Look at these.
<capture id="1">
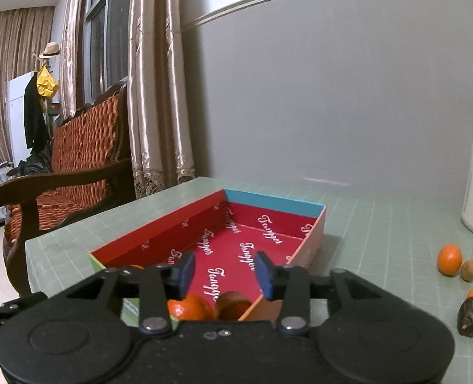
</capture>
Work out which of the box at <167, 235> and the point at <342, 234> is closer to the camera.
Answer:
The box at <167, 235>
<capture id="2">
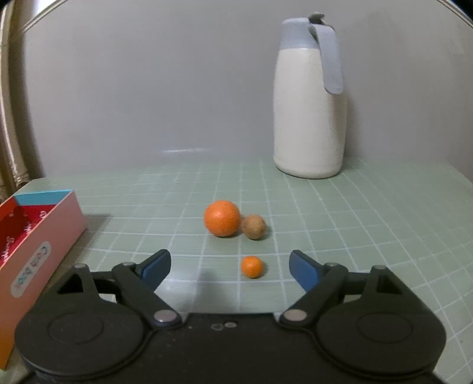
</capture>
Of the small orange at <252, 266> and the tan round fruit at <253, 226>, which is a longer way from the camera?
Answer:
The tan round fruit
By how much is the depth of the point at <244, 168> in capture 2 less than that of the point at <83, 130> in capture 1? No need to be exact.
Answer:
71 cm
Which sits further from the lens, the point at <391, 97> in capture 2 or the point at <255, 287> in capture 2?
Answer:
The point at <391, 97> in capture 2
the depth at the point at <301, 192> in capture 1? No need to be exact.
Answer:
55 cm
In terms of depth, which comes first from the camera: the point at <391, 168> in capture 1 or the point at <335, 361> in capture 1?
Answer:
The point at <335, 361> in capture 1
